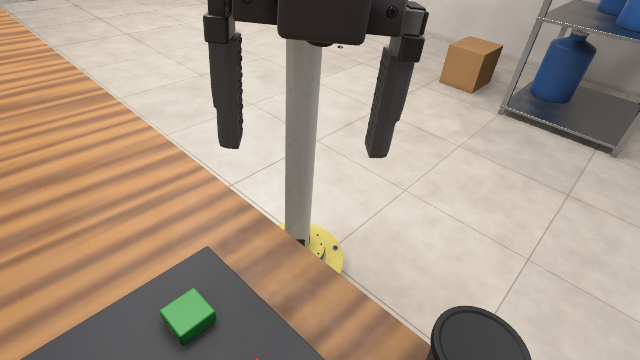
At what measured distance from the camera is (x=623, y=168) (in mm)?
2085

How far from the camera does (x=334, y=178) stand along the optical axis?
1837 mm

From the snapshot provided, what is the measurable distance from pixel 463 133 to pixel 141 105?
204.1cm

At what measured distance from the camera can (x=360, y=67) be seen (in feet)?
9.99

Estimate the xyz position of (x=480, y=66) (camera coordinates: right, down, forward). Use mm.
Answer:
(1166, -825, 2634)

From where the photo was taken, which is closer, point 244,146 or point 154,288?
point 154,288

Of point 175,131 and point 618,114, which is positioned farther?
point 618,114

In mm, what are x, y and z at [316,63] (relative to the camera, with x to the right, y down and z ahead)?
(-9, -288, 896)

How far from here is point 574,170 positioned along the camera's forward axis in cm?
203.6

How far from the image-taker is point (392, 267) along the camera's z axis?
141.8 cm

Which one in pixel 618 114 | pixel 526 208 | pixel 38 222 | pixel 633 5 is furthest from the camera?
pixel 618 114

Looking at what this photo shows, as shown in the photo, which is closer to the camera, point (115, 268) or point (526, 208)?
point (115, 268)

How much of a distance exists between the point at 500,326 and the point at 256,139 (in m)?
1.86

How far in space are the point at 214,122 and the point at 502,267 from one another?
170.4 cm

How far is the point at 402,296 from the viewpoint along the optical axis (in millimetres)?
1317

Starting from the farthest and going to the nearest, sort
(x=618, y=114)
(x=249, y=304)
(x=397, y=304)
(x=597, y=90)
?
(x=597, y=90) > (x=618, y=114) > (x=397, y=304) > (x=249, y=304)

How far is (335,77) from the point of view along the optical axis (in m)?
2.85

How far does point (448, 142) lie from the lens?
7.169 ft

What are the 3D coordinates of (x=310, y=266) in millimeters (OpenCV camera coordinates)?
(-12, 112, 468)

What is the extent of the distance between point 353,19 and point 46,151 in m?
0.69

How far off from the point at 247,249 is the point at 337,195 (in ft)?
4.15

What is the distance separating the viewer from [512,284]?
139.1 centimetres

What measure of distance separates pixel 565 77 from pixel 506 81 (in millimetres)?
589
